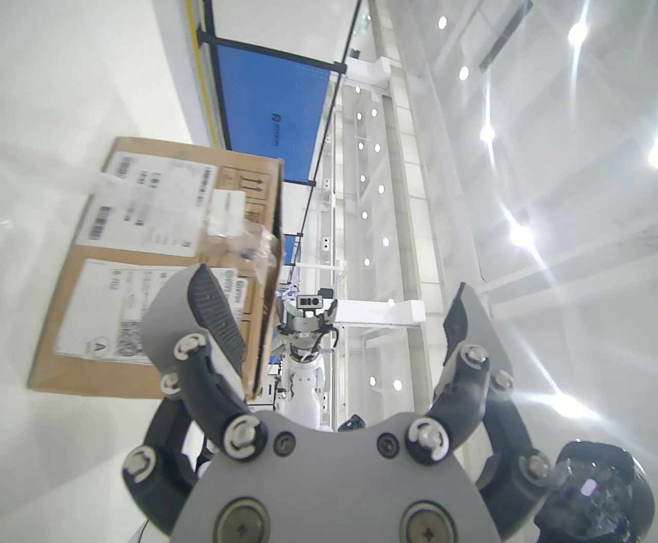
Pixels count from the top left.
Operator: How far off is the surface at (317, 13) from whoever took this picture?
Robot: 1.65m or so.
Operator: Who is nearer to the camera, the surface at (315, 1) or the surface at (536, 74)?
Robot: The surface at (315, 1), by the look of it.
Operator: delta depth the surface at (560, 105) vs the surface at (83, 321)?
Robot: The surface at (560, 105) is 3.27m farther back.
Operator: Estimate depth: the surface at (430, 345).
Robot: Somewhere near 5.28m.
